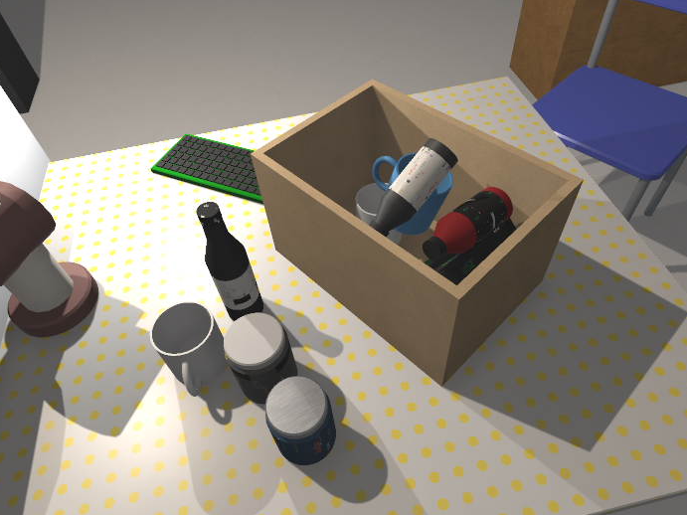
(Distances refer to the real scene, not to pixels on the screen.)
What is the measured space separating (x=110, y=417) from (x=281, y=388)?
29.1 centimetres

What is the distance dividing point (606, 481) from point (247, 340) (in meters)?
0.485

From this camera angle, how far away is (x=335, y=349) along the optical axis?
762 millimetres

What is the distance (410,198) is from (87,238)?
0.651m

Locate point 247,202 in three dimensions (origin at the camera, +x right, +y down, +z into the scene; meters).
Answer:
(-0.192, -0.110, 0.985)

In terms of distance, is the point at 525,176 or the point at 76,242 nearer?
the point at 525,176

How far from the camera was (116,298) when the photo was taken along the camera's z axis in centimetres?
85.2

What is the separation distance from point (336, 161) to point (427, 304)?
1.193 feet

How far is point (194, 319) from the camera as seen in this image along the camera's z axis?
755 millimetres

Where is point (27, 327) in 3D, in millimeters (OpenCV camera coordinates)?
(-507, 112, 786)

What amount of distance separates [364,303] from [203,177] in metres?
0.481

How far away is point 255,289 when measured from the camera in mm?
769

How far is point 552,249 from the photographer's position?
29.19 inches

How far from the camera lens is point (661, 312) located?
767 mm

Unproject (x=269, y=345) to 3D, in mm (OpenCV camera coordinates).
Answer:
(-95, 114, 638)

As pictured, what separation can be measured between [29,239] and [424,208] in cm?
57.5

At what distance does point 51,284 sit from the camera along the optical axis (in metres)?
0.779

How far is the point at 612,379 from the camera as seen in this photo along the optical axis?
70.5 centimetres

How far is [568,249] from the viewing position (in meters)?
0.857

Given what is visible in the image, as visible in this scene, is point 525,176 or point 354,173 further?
point 354,173
